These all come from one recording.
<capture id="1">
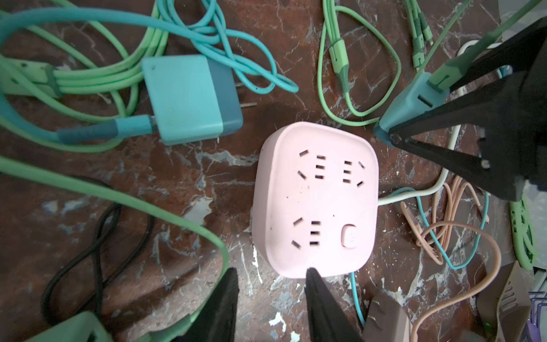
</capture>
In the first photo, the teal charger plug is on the left.
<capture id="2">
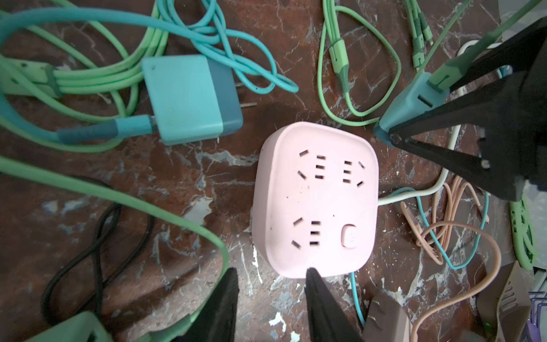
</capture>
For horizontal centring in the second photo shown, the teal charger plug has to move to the right.
